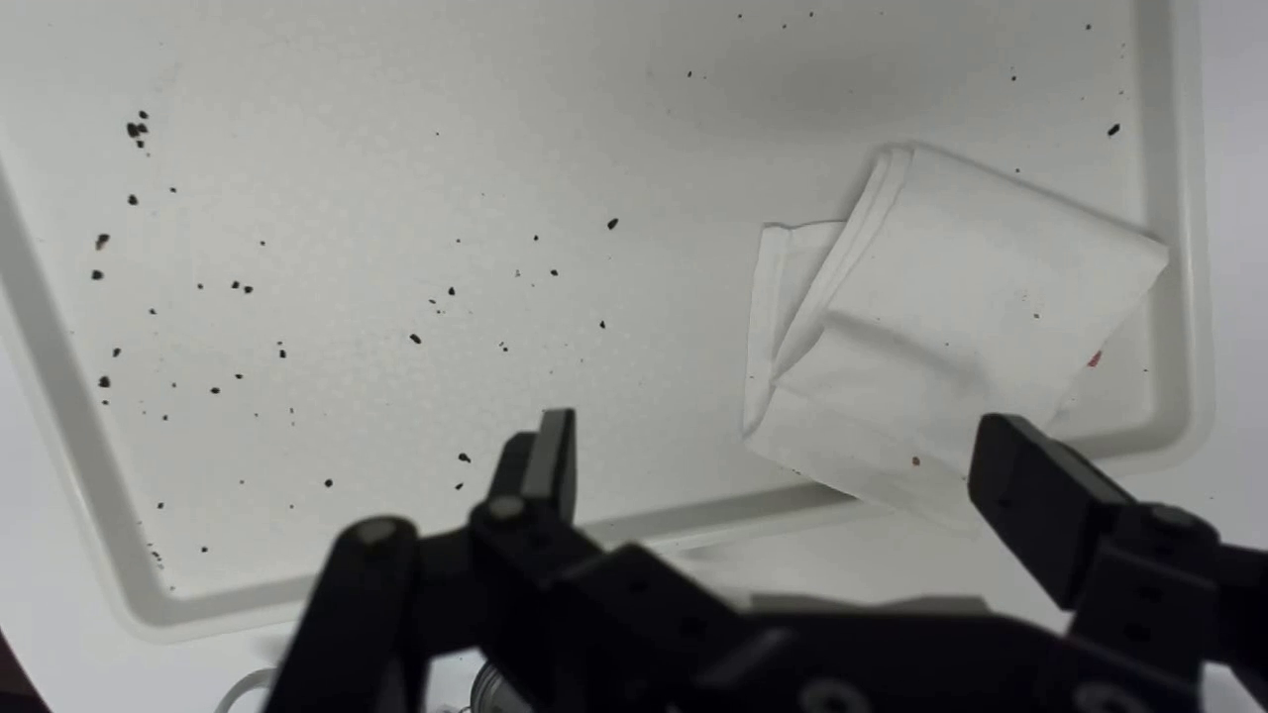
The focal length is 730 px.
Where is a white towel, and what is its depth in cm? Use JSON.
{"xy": [939, 305], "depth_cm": 39.5}
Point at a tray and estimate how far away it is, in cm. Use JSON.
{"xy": [477, 176], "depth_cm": 39.8}
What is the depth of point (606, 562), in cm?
9.5
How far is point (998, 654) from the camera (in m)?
0.090
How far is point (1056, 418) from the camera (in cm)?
41.5
